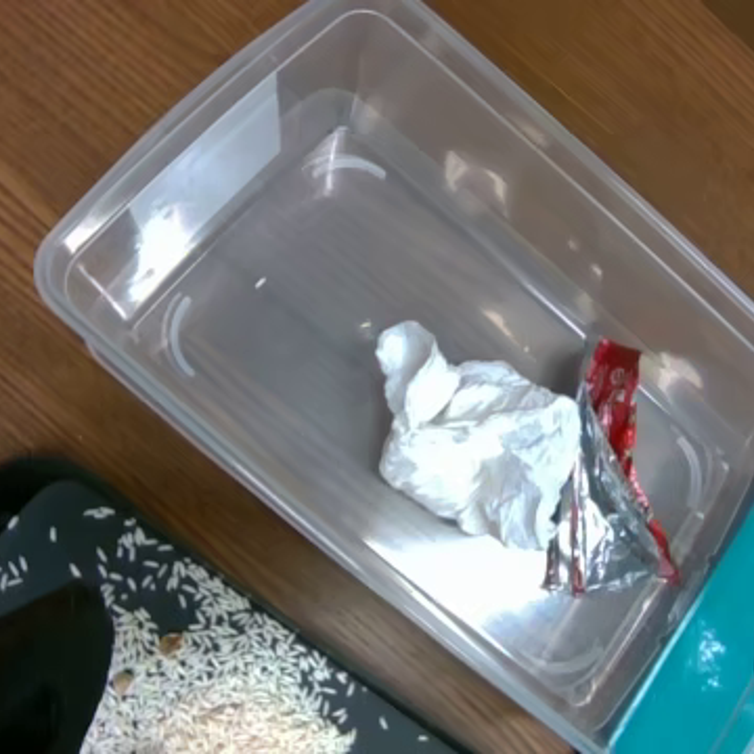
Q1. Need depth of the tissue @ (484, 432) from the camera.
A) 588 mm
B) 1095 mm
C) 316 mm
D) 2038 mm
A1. C) 316 mm

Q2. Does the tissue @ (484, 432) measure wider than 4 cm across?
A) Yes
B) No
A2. A) Yes

